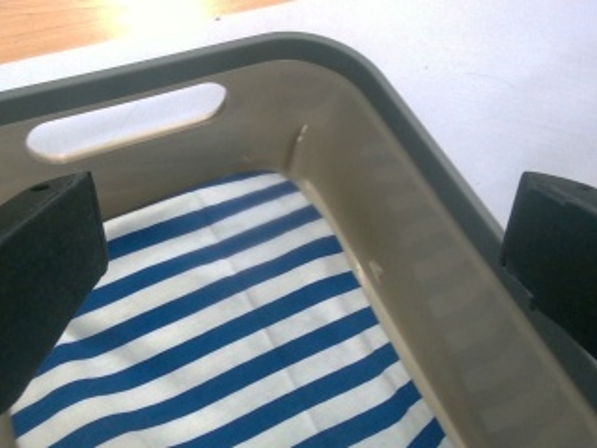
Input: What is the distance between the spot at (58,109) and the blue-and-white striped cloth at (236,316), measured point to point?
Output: Approximately 0.108 metres.
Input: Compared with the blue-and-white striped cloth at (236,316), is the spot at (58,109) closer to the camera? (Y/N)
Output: Y
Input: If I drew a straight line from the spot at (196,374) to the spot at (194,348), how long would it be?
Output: ~0.011 metres
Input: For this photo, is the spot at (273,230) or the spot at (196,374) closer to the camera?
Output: The nearer one is the spot at (196,374).
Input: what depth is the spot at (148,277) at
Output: Maybe 0.177 metres.
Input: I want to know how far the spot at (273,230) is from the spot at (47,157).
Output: I'd say 0.102 metres.
